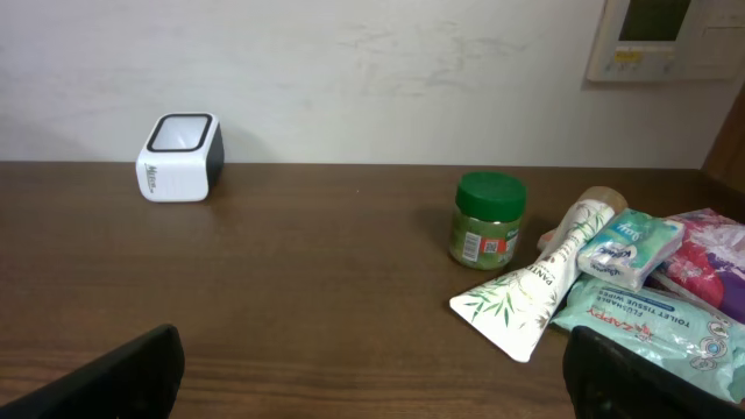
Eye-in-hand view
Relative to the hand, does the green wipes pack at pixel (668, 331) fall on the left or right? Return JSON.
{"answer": "right"}

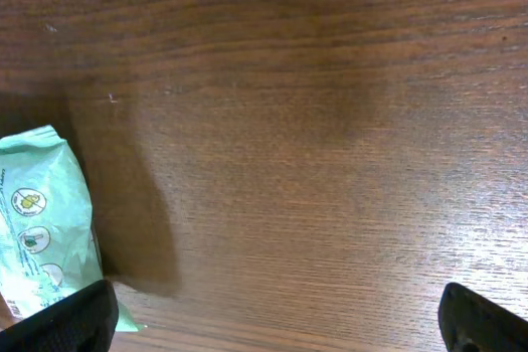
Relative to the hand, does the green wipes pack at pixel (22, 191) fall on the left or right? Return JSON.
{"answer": "left"}

